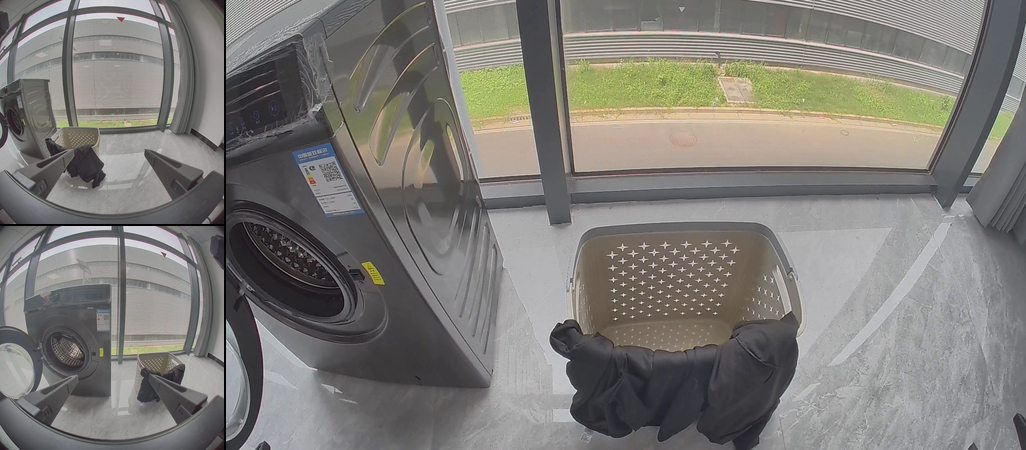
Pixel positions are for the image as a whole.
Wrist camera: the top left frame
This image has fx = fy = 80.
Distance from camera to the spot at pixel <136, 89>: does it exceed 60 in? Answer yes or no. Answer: No
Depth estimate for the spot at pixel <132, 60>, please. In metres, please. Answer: 0.930 m
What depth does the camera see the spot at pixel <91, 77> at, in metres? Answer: 0.962 m
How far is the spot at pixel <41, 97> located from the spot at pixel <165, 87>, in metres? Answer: 1.661 m
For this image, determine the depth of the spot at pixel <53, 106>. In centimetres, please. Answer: 102.0 cm
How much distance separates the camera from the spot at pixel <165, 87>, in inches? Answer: 41.1 in
